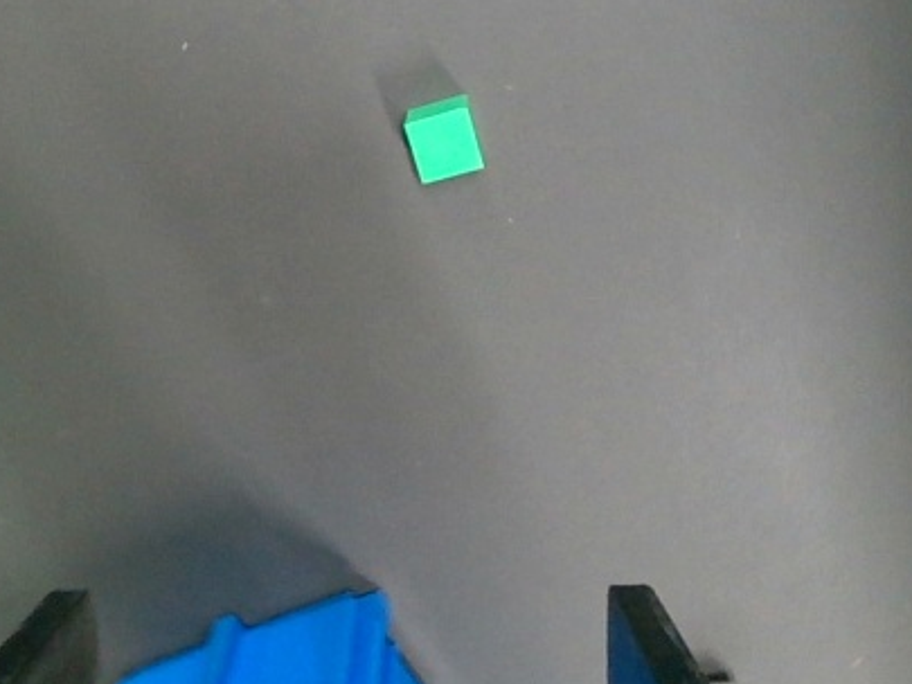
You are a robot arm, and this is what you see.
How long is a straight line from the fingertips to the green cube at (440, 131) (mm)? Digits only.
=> 349
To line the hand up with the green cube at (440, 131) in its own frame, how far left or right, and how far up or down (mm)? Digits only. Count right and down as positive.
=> [26, -134]
